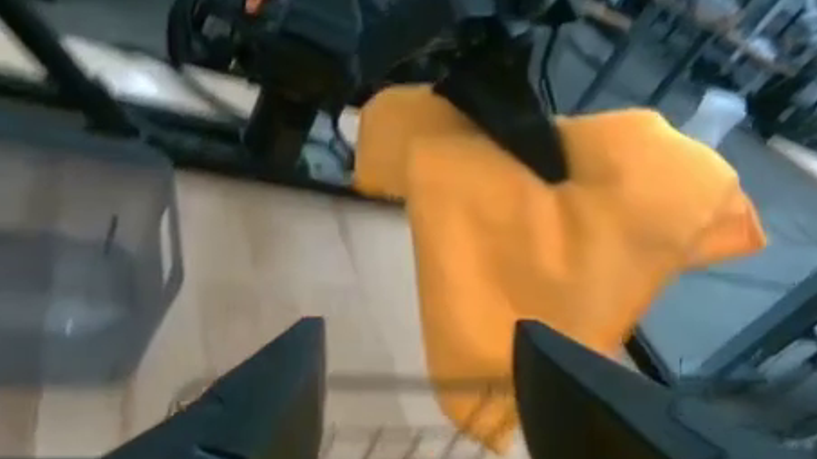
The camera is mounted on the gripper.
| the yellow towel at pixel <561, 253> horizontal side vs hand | Right |
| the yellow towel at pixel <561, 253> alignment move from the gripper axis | Right: 0.081 m and down: 0.048 m |
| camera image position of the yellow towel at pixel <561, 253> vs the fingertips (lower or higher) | Higher |
